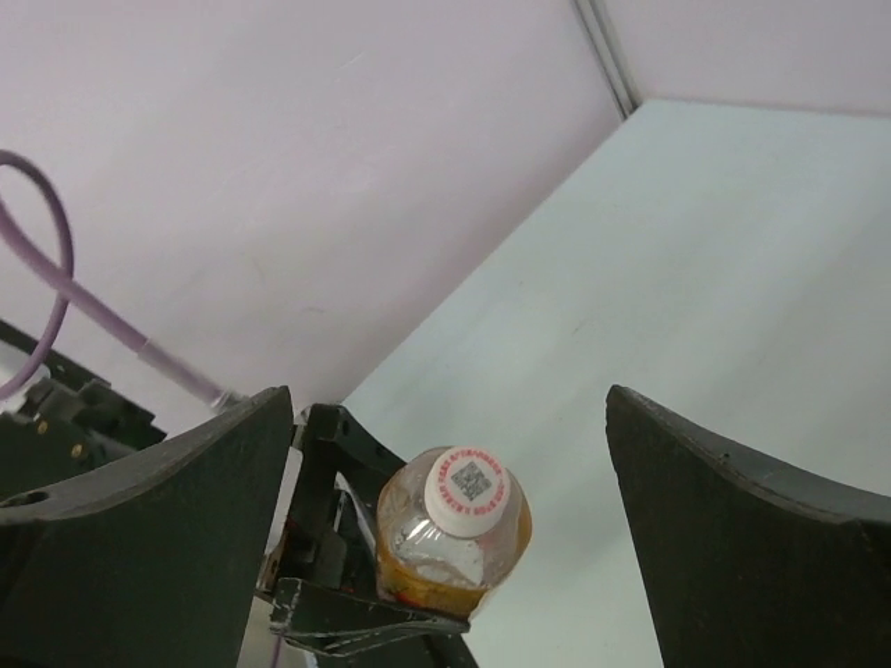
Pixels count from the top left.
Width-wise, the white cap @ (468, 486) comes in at 3.0 centimeters.
